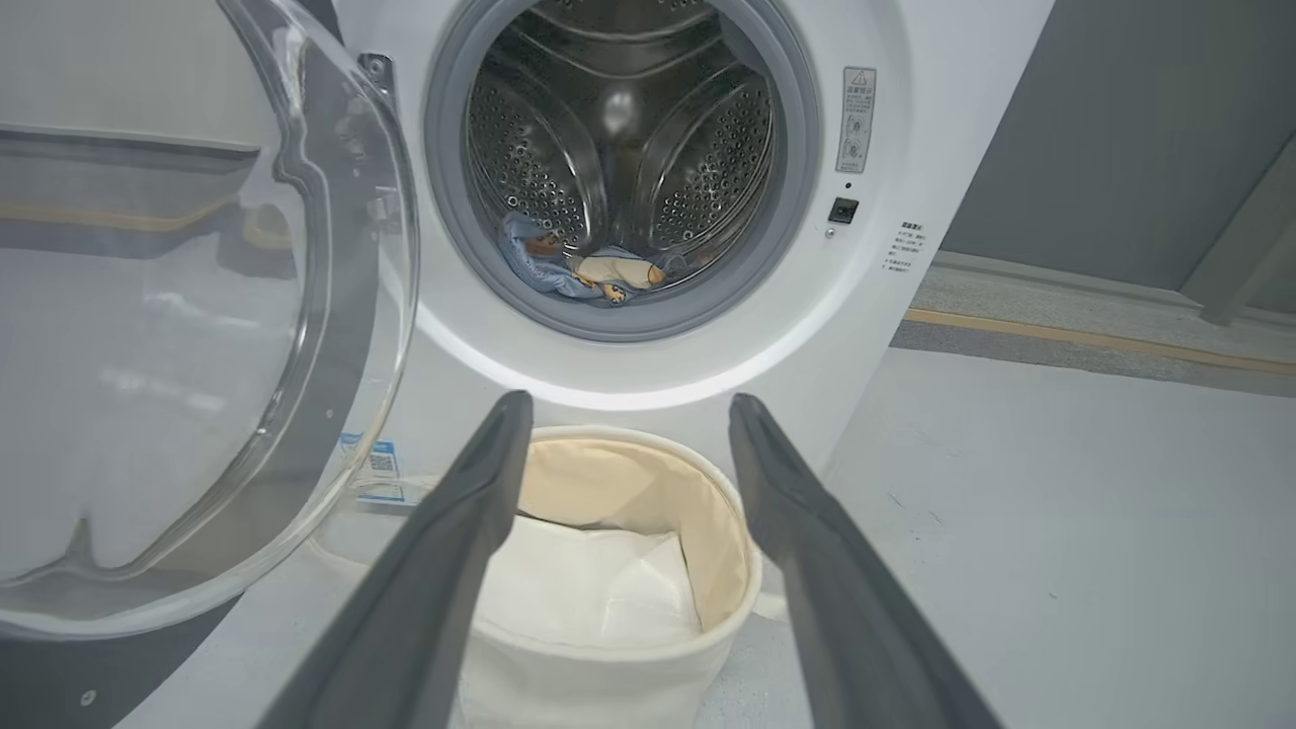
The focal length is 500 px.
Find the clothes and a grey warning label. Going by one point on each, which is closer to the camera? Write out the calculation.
Clothes: at (578, 267), depth ~ 54.2 cm
Grey warning label: at (857, 120), depth ~ 40.5 cm
Depths: 40.5 < 54.2
Closer: grey warning label
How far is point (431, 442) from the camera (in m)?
0.56
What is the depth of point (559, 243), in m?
0.54
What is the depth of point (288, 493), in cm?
26.7
